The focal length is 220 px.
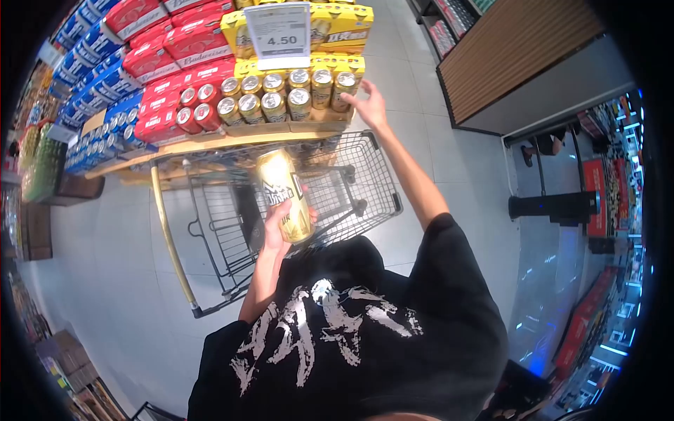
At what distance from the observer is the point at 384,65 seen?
187.8 centimetres

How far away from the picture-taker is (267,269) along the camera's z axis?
0.395 metres

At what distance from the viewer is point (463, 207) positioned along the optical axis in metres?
1.659

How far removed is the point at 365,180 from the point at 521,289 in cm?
215.0

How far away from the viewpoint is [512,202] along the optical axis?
4.787ft

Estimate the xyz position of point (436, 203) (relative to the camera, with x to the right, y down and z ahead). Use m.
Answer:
(0.211, -0.012, 0.388)

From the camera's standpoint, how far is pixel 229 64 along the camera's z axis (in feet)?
1.630

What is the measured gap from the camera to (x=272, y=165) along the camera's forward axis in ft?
1.123

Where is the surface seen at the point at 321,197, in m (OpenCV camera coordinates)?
(-0.043, -0.056, 1.041)

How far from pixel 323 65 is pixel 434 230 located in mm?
525

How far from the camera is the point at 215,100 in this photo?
0.505 metres

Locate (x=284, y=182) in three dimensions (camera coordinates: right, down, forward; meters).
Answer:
(-0.075, -0.044, 0.353)

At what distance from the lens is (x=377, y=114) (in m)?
0.433

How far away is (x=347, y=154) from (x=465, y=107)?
1053 millimetres

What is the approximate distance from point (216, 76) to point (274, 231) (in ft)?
1.725

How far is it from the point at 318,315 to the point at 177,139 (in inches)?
27.95

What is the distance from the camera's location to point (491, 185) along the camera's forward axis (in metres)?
1.497

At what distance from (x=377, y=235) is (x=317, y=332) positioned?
50.29 inches
